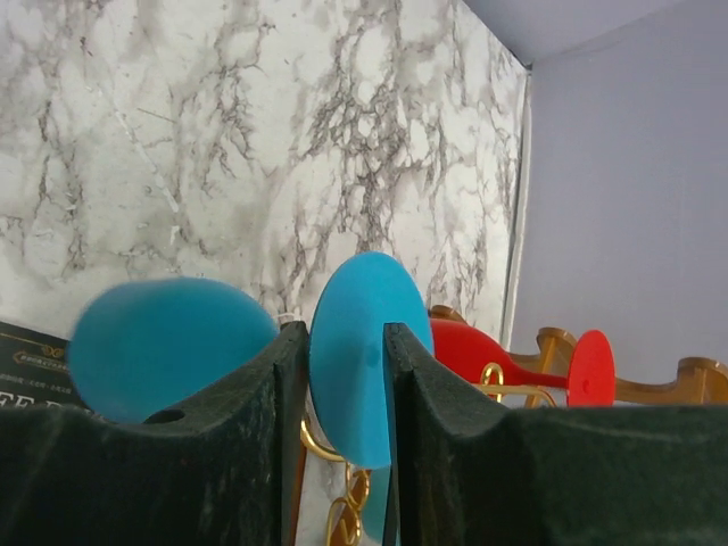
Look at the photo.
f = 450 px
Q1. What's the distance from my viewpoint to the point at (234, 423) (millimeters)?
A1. roughly 71 mm

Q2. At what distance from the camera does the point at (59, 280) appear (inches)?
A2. roughly 12.9 in

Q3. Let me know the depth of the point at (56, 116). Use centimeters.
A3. roughly 33.0 cm

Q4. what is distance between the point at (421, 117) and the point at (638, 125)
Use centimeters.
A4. roughly 36.2 cm

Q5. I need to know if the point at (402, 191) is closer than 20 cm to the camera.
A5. no

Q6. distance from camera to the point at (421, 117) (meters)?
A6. roughly 0.610 m

